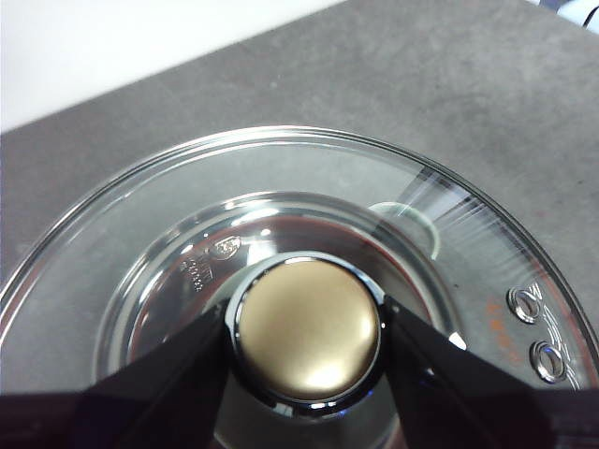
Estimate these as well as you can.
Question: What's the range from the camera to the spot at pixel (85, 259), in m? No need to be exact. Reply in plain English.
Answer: The camera sees the spot at pixel (85, 259) at a depth of 0.19 m.

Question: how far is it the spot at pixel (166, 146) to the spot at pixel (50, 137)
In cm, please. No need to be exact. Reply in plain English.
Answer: The distance of the spot at pixel (166, 146) from the spot at pixel (50, 137) is about 16 cm.

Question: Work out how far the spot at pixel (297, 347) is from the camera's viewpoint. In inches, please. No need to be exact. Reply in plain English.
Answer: From the lens, the spot at pixel (297, 347) is about 4 in away.

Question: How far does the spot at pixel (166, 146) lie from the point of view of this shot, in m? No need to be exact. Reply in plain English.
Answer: In camera coordinates, the spot at pixel (166, 146) has a depth of 0.57 m.

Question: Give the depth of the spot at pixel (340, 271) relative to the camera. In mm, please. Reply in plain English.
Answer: Seen from the camera, the spot at pixel (340, 271) lies at a depth of 121 mm.

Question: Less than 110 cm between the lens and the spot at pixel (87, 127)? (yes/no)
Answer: yes

